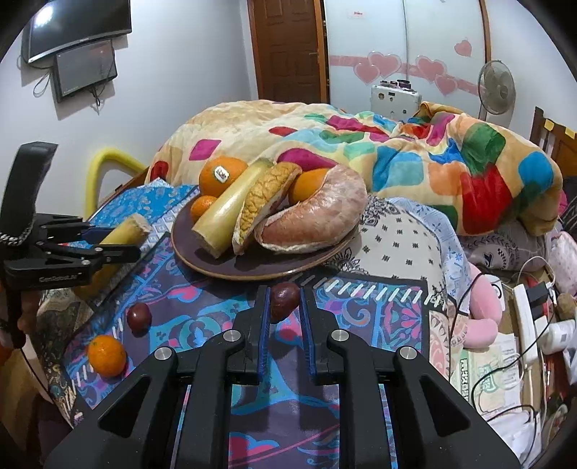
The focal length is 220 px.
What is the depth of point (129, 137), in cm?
107.0
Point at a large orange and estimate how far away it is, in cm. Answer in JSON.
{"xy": [220, 177], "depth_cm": 22.2}
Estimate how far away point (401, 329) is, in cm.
13.0
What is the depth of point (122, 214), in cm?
29.5
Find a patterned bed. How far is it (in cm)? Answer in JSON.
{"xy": [379, 314], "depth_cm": 14.4}
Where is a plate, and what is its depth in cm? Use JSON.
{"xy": [252, 269], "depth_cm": 17.3}
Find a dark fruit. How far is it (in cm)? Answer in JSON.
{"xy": [284, 300], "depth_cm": 11.5}
